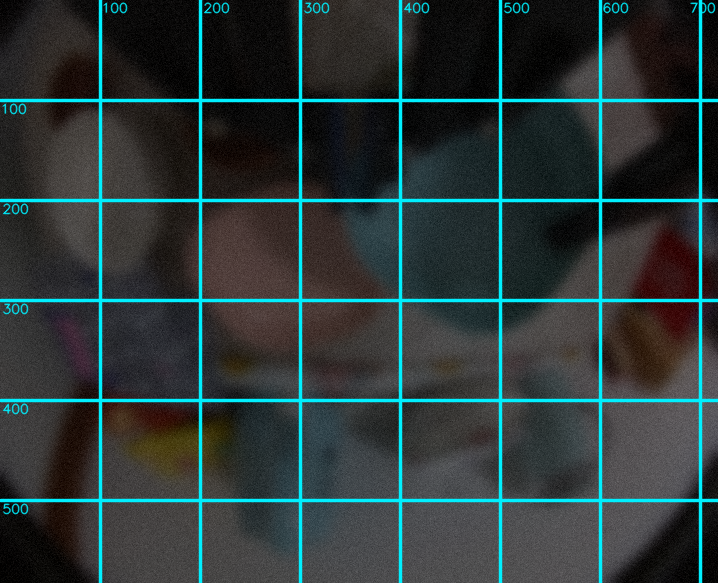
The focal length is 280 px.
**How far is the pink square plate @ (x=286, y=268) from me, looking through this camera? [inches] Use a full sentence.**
The distance between the lens and the pink square plate @ (x=286, y=268) is 9.1 in.

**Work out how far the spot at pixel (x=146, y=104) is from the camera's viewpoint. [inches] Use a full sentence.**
In this image, the depth of the spot at pixel (x=146, y=104) is roughly 5.3 in.

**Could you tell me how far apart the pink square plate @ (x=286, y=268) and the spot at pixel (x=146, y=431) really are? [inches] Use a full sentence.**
The segment joining the pink square plate @ (x=286, y=268) and the spot at pixel (x=146, y=431) has a length of 12.2 in.

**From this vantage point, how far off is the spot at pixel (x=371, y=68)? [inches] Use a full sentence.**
The camera is separated from the spot at pixel (x=371, y=68) by 5.7 in.

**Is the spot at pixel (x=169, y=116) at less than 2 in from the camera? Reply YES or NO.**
NO

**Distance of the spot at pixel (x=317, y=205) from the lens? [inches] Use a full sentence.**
The distance from the camera to the spot at pixel (x=317, y=205) comes out to 7.9 in.

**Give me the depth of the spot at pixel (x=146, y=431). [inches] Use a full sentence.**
From the viewpoint of this photo, the spot at pixel (x=146, y=431) is 9.9 in away.

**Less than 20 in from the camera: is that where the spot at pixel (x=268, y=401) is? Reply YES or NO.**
YES

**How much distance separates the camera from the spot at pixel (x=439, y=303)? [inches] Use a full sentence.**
As far as I can tell, the spot at pixel (x=439, y=303) is 5.9 in from the camera.

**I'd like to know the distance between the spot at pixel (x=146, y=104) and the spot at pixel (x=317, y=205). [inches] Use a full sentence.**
The segment joining the spot at pixel (x=146, y=104) and the spot at pixel (x=317, y=205) has a length of 6.5 in.

